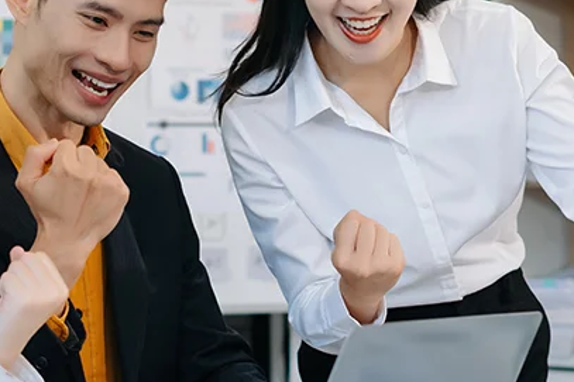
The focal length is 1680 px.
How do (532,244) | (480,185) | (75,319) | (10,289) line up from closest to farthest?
(10,289) < (75,319) < (480,185) < (532,244)

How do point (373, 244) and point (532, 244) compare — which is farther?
point (532, 244)

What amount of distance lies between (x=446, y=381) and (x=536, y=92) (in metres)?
1.02

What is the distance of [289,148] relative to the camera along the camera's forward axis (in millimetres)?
2605

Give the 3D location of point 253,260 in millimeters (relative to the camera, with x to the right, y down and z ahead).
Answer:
(-103, 211, 5128)

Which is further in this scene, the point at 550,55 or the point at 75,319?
the point at 550,55

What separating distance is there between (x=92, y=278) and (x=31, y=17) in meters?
0.38

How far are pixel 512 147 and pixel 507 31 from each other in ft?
0.60

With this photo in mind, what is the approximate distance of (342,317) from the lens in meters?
2.32

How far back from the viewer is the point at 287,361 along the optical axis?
5602 millimetres

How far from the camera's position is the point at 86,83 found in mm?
2327

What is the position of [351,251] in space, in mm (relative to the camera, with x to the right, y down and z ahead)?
(79, 73, 2035)

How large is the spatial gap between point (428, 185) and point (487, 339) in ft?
2.94

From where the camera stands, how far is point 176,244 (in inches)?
99.6

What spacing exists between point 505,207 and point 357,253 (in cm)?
65

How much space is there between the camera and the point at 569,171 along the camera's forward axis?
2.57m

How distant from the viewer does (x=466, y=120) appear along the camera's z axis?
260 centimetres

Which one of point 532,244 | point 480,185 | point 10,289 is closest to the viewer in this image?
point 10,289

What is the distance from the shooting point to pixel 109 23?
232 cm

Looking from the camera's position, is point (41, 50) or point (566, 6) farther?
point (566, 6)

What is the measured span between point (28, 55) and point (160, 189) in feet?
1.04

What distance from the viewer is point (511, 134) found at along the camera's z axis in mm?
2617

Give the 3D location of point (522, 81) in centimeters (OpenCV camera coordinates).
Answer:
(37, -17, 263)
